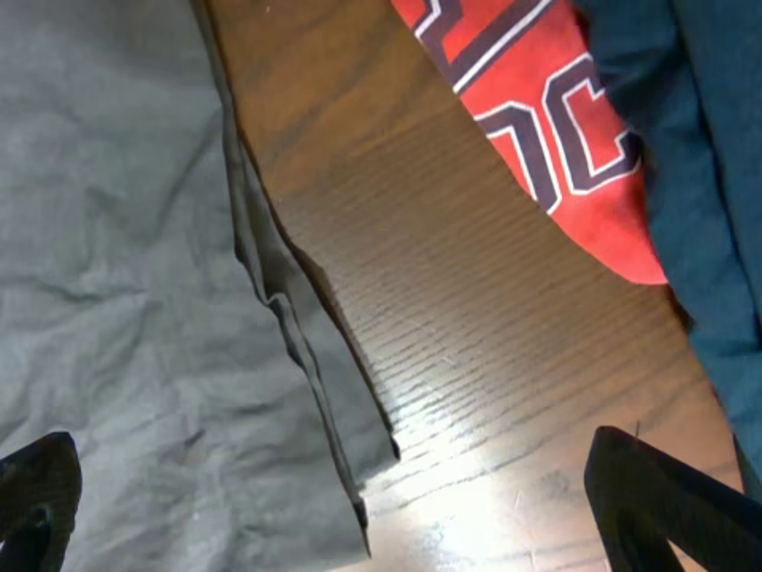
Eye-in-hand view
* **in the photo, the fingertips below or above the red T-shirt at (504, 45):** Below
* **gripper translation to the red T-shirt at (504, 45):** Right by 6.0 cm, up by 7.3 cm and forward by 12.5 cm
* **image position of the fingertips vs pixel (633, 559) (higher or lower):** Higher
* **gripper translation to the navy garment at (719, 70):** Right by 11.9 cm, up by 6.6 cm and forward by 9.8 cm
